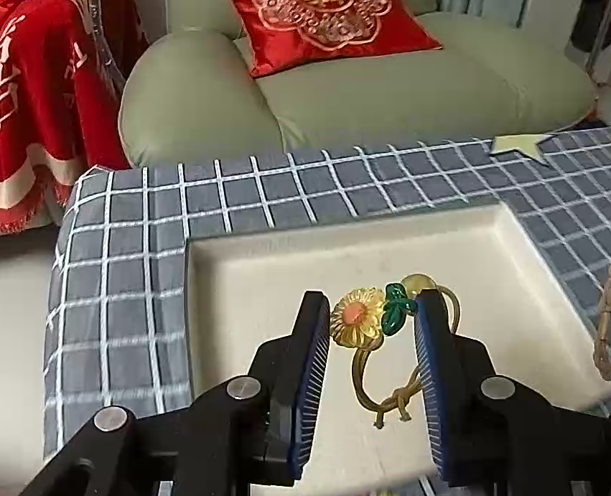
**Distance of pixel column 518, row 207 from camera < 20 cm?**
Nope

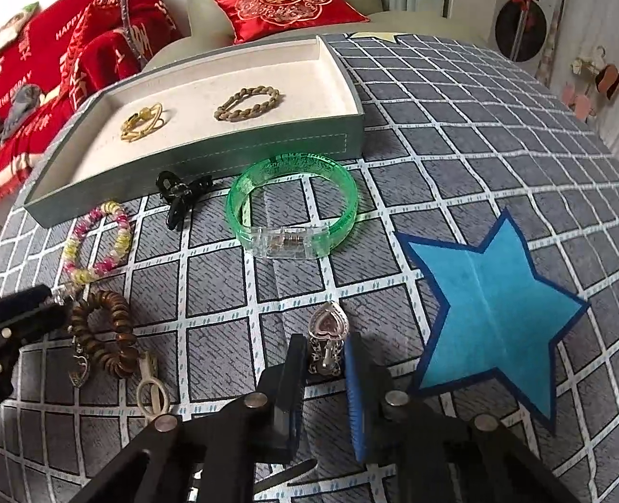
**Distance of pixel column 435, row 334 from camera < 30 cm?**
Yep

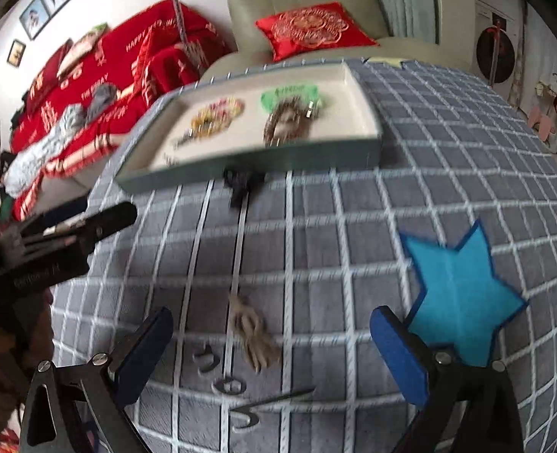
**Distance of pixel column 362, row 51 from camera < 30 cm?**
Nope

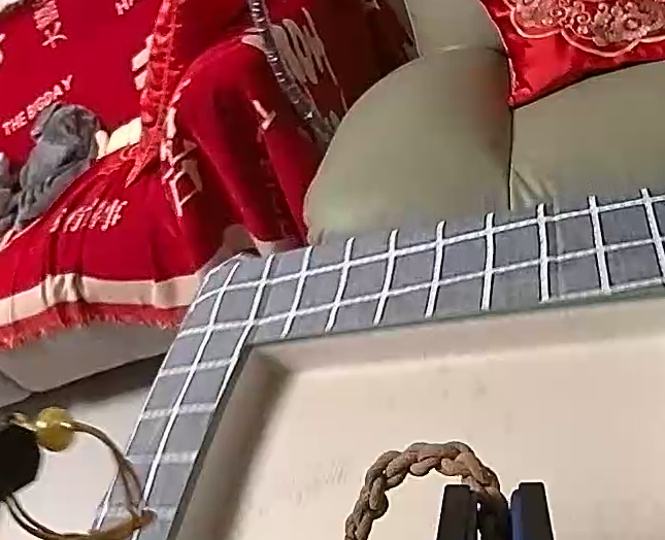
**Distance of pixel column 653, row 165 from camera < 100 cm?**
Yep

